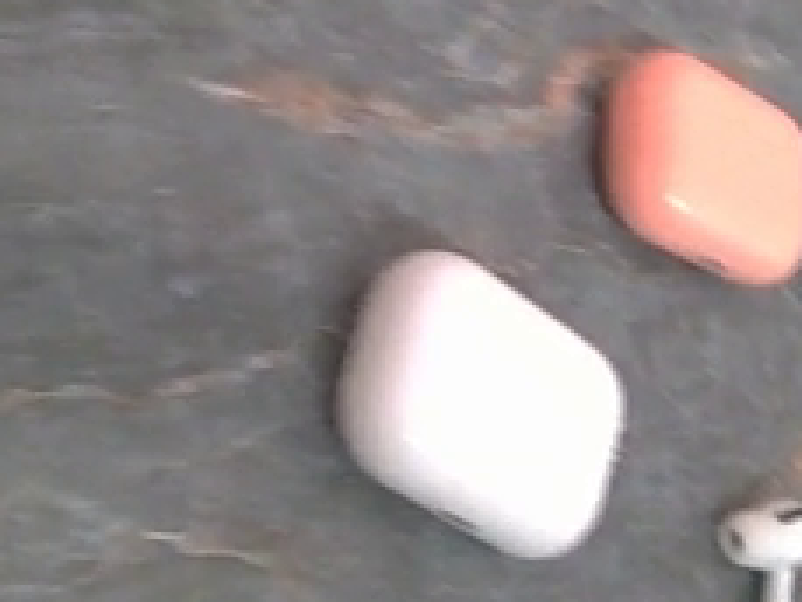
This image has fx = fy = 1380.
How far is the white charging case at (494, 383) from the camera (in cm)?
25.5
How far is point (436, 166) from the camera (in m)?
0.276
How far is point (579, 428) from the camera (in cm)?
25.7
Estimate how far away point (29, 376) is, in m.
0.212
